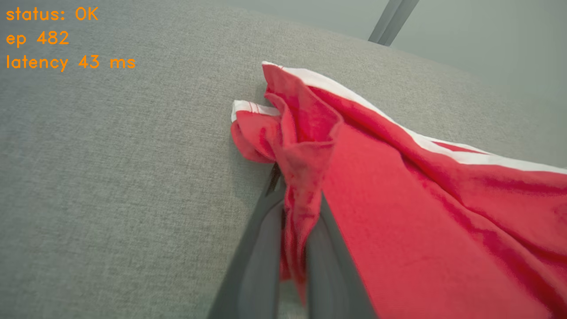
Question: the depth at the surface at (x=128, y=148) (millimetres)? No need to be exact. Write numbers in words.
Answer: one hundred thirty-eight millimetres

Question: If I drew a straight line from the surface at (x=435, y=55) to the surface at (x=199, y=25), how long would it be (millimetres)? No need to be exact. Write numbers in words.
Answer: six hundred eighty-four millimetres

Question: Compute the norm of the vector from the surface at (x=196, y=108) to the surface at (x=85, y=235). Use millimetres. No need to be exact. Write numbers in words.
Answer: one hundred four millimetres

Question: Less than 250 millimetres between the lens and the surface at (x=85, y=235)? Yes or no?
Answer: yes

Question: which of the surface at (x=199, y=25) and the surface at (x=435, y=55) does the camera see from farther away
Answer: the surface at (x=435, y=55)

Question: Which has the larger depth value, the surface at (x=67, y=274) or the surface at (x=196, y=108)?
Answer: the surface at (x=196, y=108)

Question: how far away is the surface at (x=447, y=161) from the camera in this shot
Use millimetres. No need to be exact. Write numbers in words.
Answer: one hundred sixty-eight millimetres

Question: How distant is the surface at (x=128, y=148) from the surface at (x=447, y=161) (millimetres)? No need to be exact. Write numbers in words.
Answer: two hundred thirty-four millimetres

